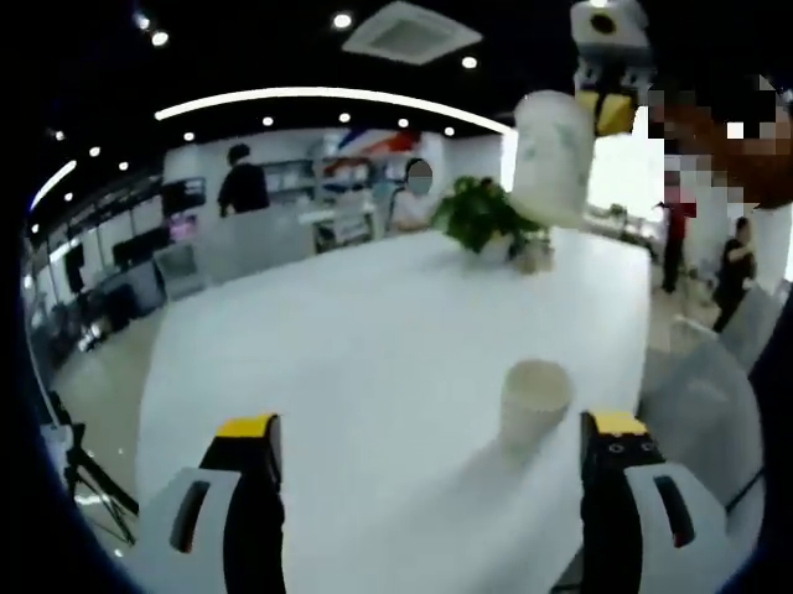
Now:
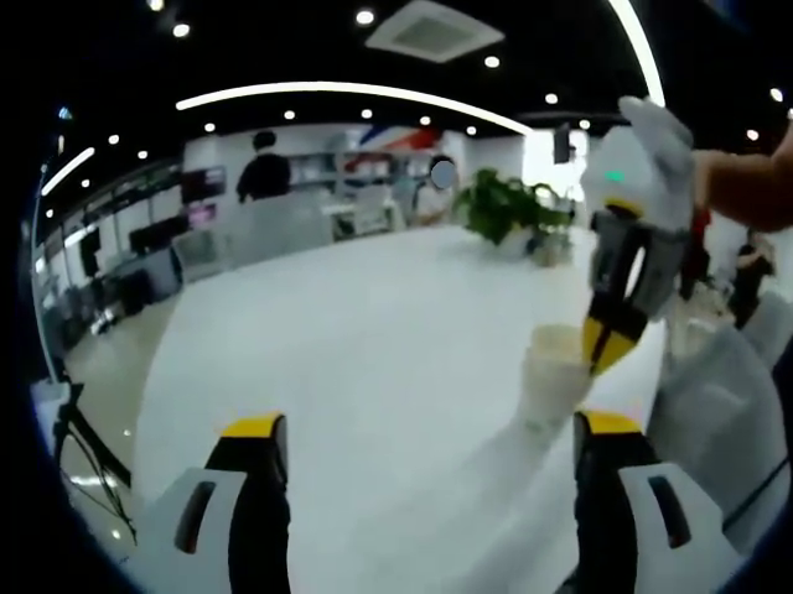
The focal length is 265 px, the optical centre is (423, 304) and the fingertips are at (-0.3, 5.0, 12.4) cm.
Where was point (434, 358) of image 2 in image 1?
[421, 375]
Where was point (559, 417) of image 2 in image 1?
[542, 430]
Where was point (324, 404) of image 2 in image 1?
[316, 423]
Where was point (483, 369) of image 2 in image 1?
[469, 384]
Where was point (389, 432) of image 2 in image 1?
[382, 449]
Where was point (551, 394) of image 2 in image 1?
[534, 409]
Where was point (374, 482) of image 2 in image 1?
[371, 496]
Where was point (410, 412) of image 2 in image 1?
[401, 429]
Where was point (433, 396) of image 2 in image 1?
[421, 413]
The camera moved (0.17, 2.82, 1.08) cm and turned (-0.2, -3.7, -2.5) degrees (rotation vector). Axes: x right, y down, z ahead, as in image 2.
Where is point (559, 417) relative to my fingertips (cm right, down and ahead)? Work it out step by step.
In image 1: (542, 430)
Lens distortion: too large to triangulate
Depth by eye ≈ 21.2 cm
Right of the camera ≈ 12.9 cm
Down from the camera ≈ 10.8 cm
Offset = (right, down, depth) − fingertips = (12.9, 10.8, 21.2) − (-0.3, 5.0, 12.4) = (13.2, 5.8, 8.8) cm
Would the fingertips close on that exact spot? no
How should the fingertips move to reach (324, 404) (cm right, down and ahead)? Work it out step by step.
In image 1: (316, 423)
Lens distortion: too large to triangulate
Depth by eye ≈ 30.2 cm
Right of the camera ≈ -12.6 cm
Down from the camera ≈ 12.6 cm
Offset = (right, down, depth) − fingertips = (-12.6, 12.6, 30.2) − (-0.3, 5.0, 12.4) = (-12.3, 7.6, 17.8) cm
Would the fingertips close on that exact spot? no
